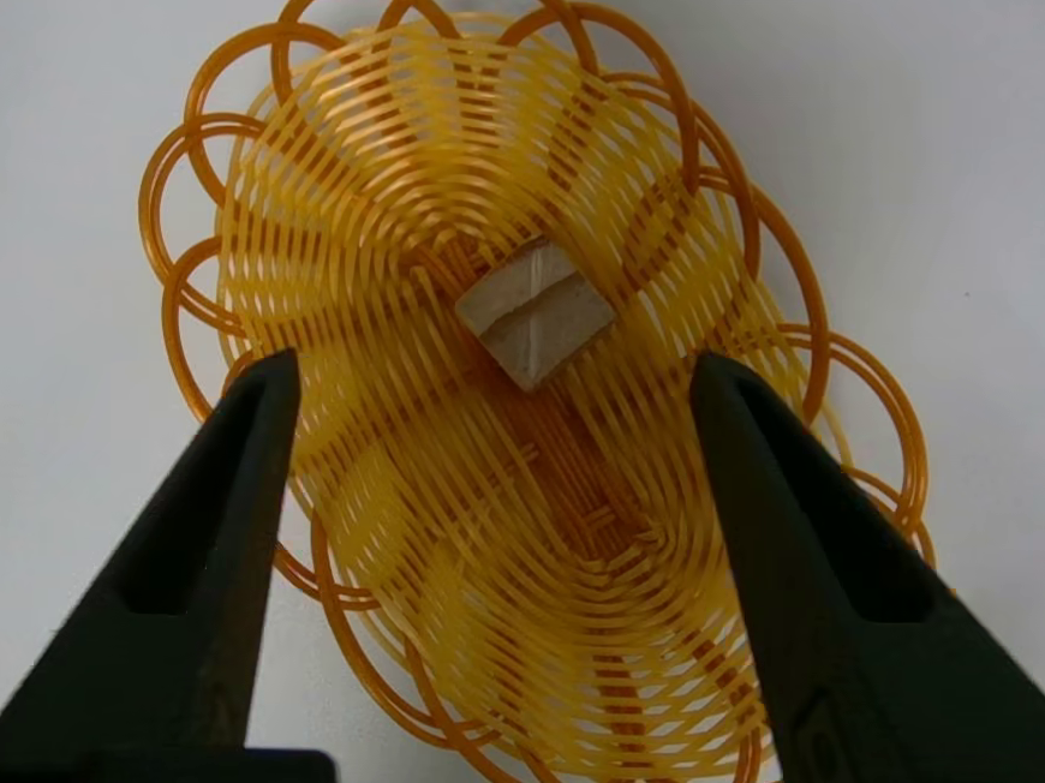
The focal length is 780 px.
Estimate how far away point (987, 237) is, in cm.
20.5
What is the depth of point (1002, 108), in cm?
21.0
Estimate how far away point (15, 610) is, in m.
0.213
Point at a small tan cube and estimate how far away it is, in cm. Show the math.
Location: (537, 315)
Edges: (488, 350), (579, 274)
Apparent span = sqrt((579 - 488)^2 + (350 - 274)^2) = 119 px
True span ≈ 2.7 cm
Distance from the camera = focal length * true span / apparent span = 780 * 2.7 / 119 = 17.7 cm
